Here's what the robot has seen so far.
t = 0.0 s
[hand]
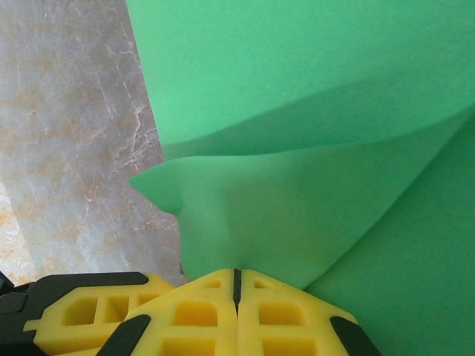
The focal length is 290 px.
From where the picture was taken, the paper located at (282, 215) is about 7.5 centimetres away.
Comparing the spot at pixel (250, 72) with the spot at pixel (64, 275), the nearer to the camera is the spot at pixel (250, 72).
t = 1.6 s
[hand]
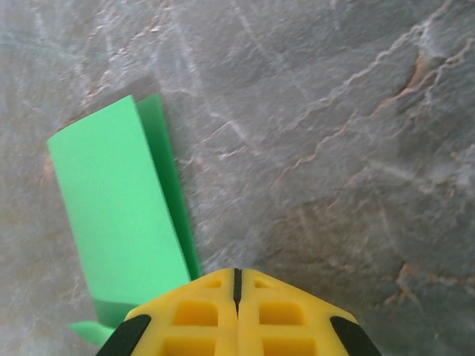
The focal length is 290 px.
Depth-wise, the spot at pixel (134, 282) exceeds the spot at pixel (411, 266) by 7.0 centimetres.
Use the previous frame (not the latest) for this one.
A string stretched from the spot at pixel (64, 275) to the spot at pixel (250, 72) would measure 10.1 centimetres.
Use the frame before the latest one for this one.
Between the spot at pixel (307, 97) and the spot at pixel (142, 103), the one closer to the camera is the spot at pixel (307, 97).
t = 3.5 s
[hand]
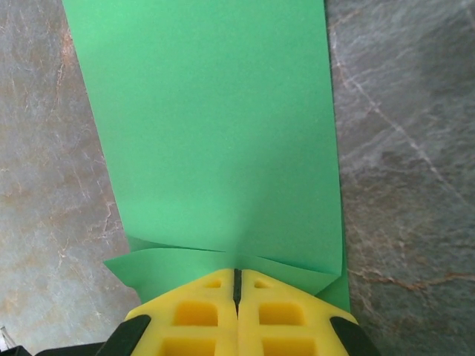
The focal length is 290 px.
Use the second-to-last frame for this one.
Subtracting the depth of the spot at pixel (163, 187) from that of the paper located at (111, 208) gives 2.2 centimetres.
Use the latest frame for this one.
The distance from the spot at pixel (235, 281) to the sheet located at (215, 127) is 4.4 centimetres.
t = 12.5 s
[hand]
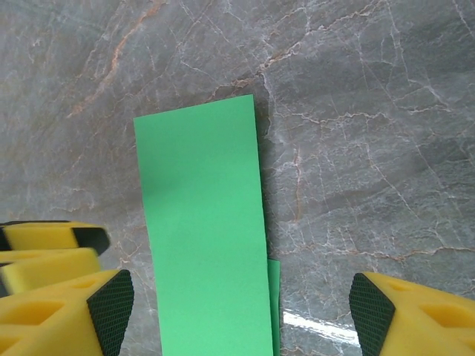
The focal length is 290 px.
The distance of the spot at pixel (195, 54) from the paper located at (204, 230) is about 12.3 centimetres.
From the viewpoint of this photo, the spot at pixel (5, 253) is 13.3 centimetres away.
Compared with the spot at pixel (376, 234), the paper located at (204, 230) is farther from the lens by 4.7 centimetres.
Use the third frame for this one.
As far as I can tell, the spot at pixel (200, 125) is 8.6 centimetres from the camera.
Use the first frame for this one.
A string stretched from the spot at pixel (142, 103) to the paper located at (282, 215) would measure 6.8 centimetres.
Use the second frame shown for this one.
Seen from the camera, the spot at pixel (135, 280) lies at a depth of 14.2 centimetres.
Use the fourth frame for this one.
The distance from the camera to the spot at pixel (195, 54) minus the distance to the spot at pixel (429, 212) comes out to 7.5 centimetres.
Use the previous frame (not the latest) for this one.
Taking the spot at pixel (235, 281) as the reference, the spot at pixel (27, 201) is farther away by 14.5 centimetres.
